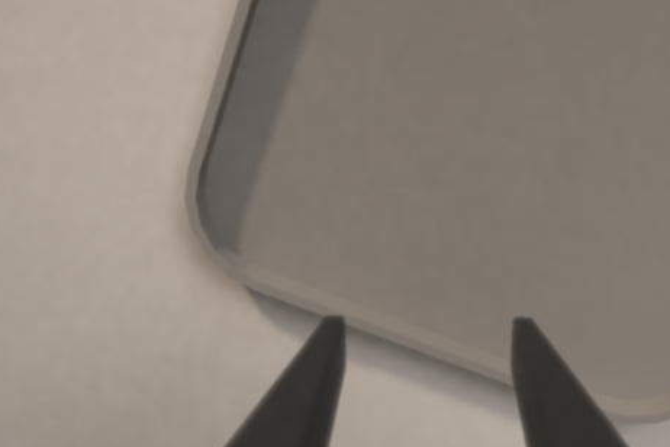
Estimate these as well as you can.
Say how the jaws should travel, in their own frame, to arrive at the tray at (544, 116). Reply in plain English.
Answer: I can touch the tray at (544, 116) with my fingertips by moving 1.3 inches right, 0.8 inches up and 4.1 inches forward.
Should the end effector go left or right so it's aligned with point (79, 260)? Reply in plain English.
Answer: Relative to the gripper, point (79, 260) is on the left.
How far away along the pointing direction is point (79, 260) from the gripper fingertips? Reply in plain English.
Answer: Only counting the approach direction, point (79, 260) is forward of the fingertip plane by 4.4 inches.
